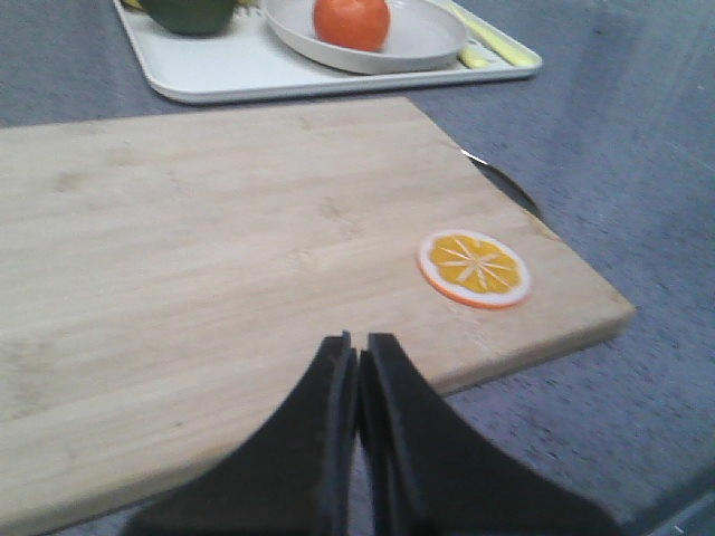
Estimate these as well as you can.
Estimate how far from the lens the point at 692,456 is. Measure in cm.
Roughly 23.6 cm.
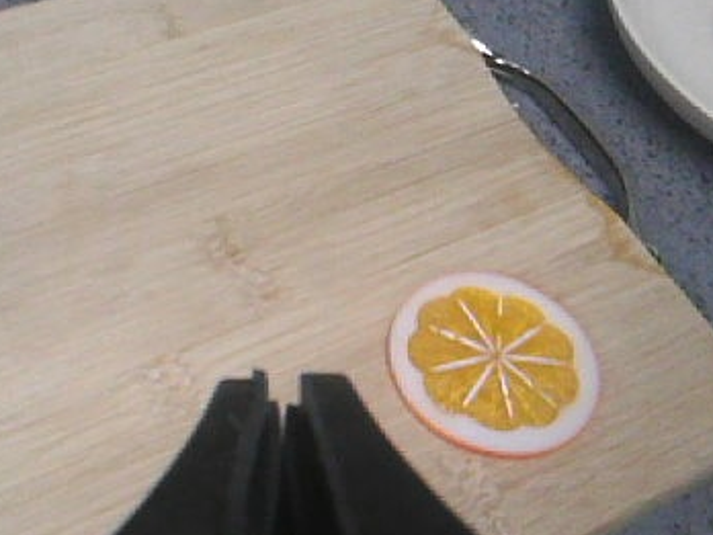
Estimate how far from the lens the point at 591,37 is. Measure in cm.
Roughly 39.6 cm.
